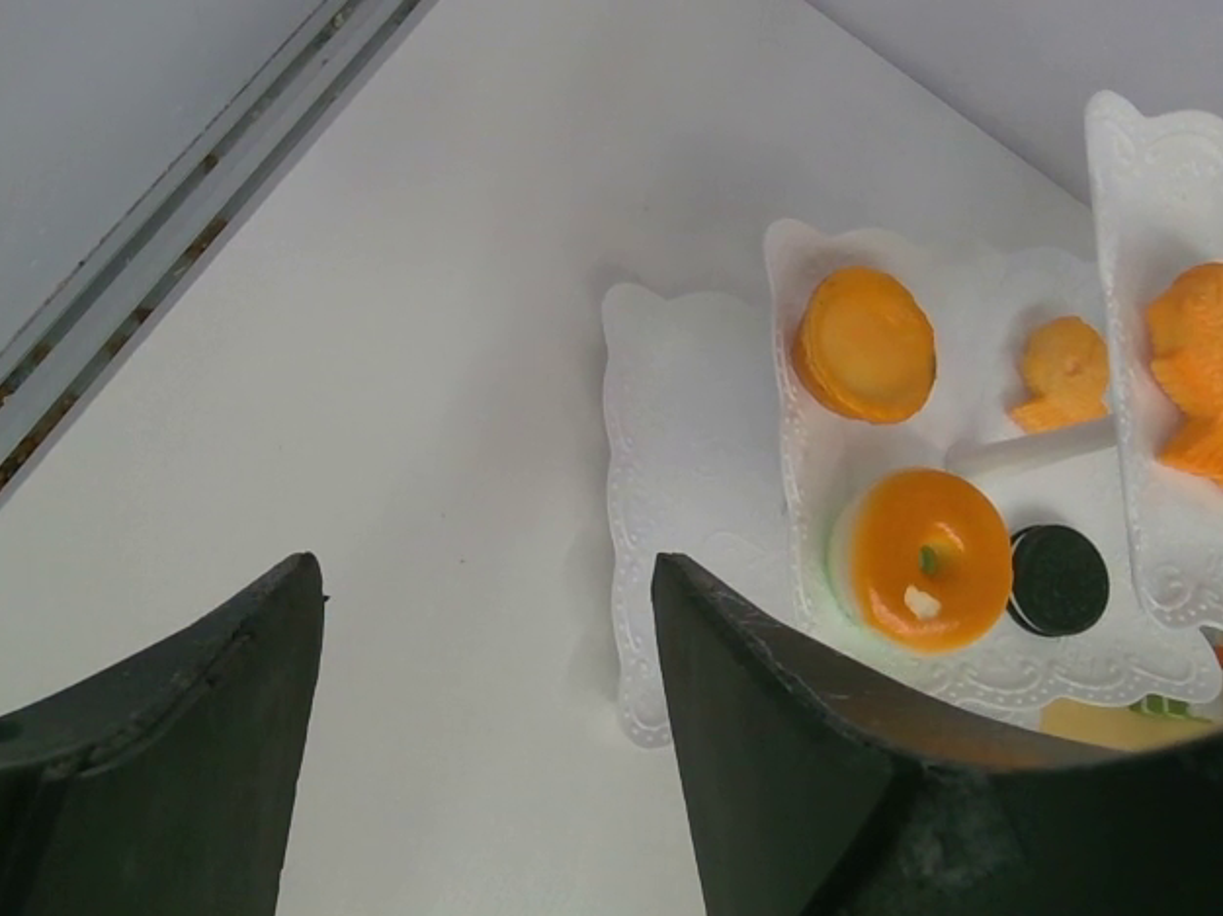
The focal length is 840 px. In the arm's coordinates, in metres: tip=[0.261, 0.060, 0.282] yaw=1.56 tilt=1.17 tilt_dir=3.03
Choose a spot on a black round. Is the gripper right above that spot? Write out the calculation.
Black round: at (1059, 586)
Where the gripper would land: (368, 660)
Offset right in the image ≈ 0.267 m
Offset up in the image ≈ 0.022 m
Image right, in the arm's axes = (cos(yaw), sin(yaw)) = (cos(1.56), sin(1.56)) = (0.011, 1.000)
Image up, in the arm's axes = (-sin(yaw), cos(yaw)) = (-1.000, 0.011)
Move = offset right * image right + offset up * image up = 0.267 * (0.011, 1.000) + 0.022 * (-1.000, 0.011) = (-0.019, 0.267) m
New position = tip + move = (0.261, 0.060) + (-0.019, 0.267) = (0.242, 0.327) m
Distance to move = sqrt((-0.019)^2 + 0.267^2) = 0.268 m
Lined up (within 0.02 m)? 0.268 >= 0.02, so no
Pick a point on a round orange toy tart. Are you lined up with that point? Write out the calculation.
Round orange toy tart: at (921, 538)
Where the gripper would land: (368, 660)
Offset right in the image ≈ 0.186 m
Offset up in the image ≈ 0.035 m
Image right, in the arm's axes = (cos(yaw), sin(yaw)) = (cos(1.56), sin(1.56)) = (0.011, 1.000)
Image up, in the arm's axes = (-sin(yaw), cos(yaw)) = (-1.000, 0.011)
Move = offset right * image right + offset up * image up = 0.186 * (0.011, 1.000) + 0.035 * (-1.000, 0.011) = (-0.033, 0.186) m
New position = tip + move = (0.261, 0.060) + (-0.033, 0.186) = (0.228, 0.246) m
Distance to move = sqrt((-0.033)^2 + 0.186^2) = 0.189 m
Lined up (within 0.02 m)? 0.189 >= 0.02, so no
